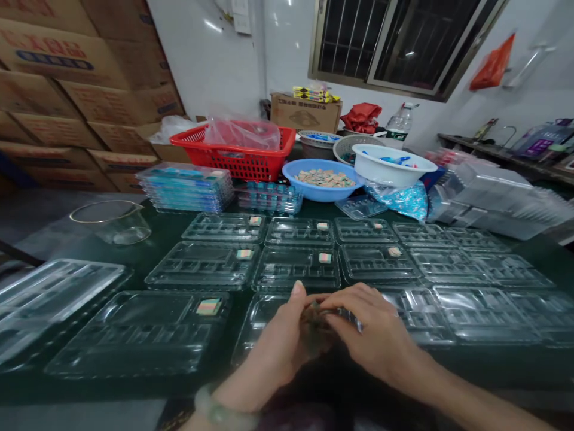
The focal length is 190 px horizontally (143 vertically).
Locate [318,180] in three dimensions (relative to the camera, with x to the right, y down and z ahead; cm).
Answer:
(11.1, -16.5, 64.8)

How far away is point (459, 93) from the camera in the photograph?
50.96 inches

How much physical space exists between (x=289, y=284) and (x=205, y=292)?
5.15 inches

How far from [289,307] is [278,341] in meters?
0.036

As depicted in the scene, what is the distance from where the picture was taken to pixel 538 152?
3.014 feet

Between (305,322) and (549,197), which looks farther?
(549,197)

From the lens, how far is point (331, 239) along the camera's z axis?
1.437 feet

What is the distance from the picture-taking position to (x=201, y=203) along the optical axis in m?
0.478

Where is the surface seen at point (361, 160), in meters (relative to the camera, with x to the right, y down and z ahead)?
(0.234, -0.233, 0.558)

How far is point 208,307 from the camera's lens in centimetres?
30.8

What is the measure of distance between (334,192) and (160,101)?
1430 millimetres

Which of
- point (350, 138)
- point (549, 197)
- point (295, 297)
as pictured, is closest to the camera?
point (295, 297)

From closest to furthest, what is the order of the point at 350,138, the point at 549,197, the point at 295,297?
the point at 295,297, the point at 549,197, the point at 350,138

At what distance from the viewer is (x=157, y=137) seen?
4.399ft

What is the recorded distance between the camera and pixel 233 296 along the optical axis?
321 mm

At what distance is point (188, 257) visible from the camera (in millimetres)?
396

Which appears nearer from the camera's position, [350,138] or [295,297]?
[295,297]

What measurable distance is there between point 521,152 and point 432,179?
130.5 cm

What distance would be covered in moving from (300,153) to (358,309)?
89.8 cm

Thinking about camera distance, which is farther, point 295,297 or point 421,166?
point 421,166

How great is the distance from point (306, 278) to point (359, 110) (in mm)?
1349

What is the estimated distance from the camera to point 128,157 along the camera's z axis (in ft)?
4.918

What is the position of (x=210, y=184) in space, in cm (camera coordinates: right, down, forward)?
(-16.3, -9.3, 46.3)
